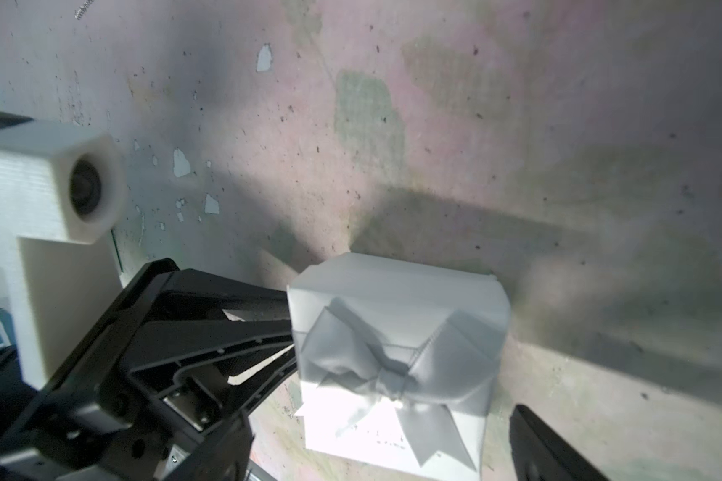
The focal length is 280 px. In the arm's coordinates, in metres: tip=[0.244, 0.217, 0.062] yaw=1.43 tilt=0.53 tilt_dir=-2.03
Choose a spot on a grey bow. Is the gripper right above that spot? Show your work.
Grey bow: at (392, 384)
Going straight down, the gripper lands at: (381, 409)
Error right in the image ≈ 0.003 m
Error up in the image ≈ 0.012 m
Image right, in the arm's axes = (cos(yaw), sin(yaw)) = (cos(1.43), sin(1.43)) = (0.140, 0.990)
Image up, in the arm's axes = (-sin(yaw), cos(yaw)) = (-0.990, 0.140)
Move = error right · image right + error up · image up = 0.003 · (0.140, 0.990) + 0.012 · (-0.990, 0.140) = (-0.011, 0.005) m
Goal = tip + move = (0.244, 0.217) + (-0.011, 0.005) = (0.233, 0.222) m
Length of the move = √((-0.011)² + 0.005²) = 0.012 m
Lined up (within 0.02 m)? 0.012 < 0.02, so yes
